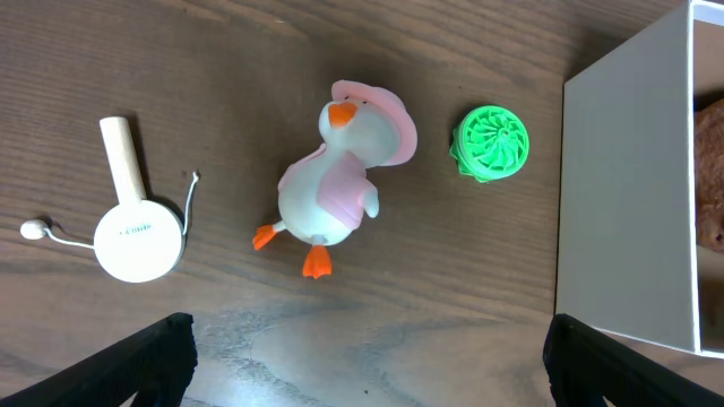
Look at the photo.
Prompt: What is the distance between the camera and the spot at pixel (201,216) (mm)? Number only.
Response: 240

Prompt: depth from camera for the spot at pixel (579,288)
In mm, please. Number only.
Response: 247

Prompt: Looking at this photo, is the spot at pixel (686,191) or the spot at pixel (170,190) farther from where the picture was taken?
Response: spot at pixel (170,190)

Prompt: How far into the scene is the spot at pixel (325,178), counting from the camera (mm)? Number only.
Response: 209

